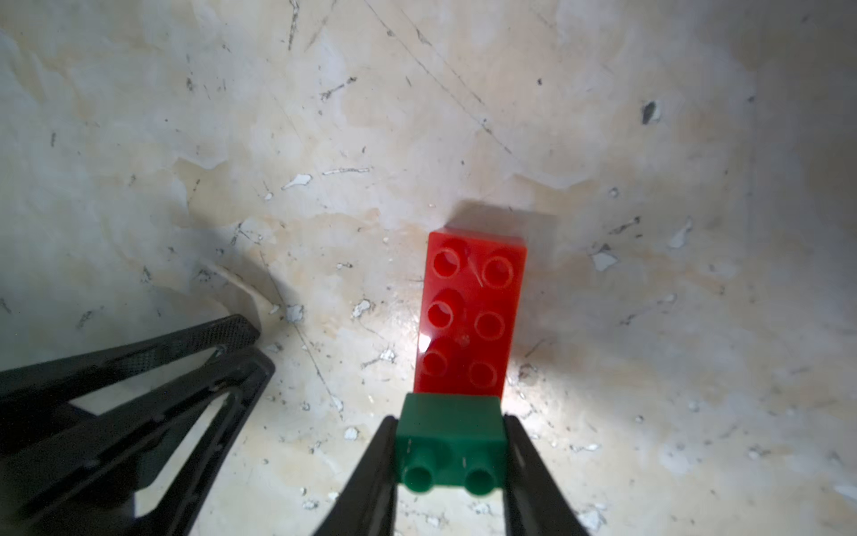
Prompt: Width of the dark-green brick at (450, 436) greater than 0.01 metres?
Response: yep

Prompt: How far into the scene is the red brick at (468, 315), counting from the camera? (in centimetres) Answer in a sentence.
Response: The camera is separated from the red brick at (468, 315) by 9.4 centimetres.

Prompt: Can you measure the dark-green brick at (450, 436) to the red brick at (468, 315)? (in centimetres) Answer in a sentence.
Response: From the dark-green brick at (450, 436) to the red brick at (468, 315) it is 3.1 centimetres.

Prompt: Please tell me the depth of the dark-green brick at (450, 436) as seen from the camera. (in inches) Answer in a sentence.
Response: The camera sees the dark-green brick at (450, 436) at a depth of 3.1 inches.

